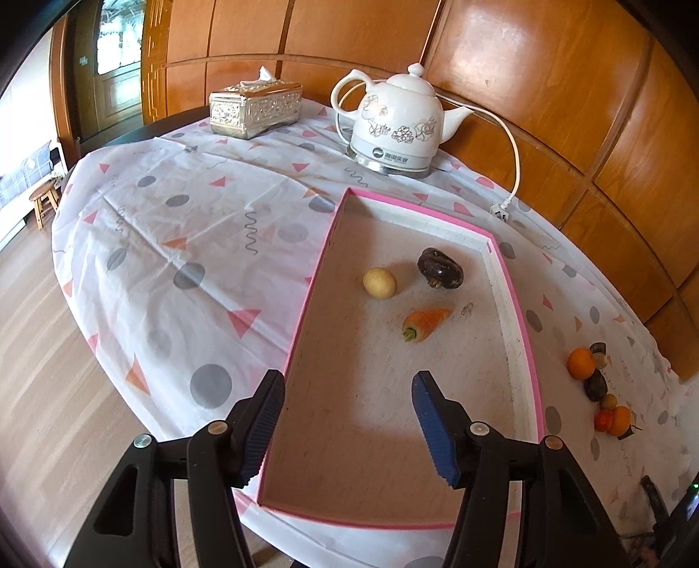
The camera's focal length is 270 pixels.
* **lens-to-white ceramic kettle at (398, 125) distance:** 0.325 m
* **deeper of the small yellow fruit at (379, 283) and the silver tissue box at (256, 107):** the silver tissue box
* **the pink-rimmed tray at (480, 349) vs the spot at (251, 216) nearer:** the pink-rimmed tray at (480, 349)
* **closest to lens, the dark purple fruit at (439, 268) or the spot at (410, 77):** the dark purple fruit at (439, 268)
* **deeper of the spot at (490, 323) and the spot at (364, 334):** the spot at (490, 323)
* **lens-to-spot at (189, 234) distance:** 0.230 m
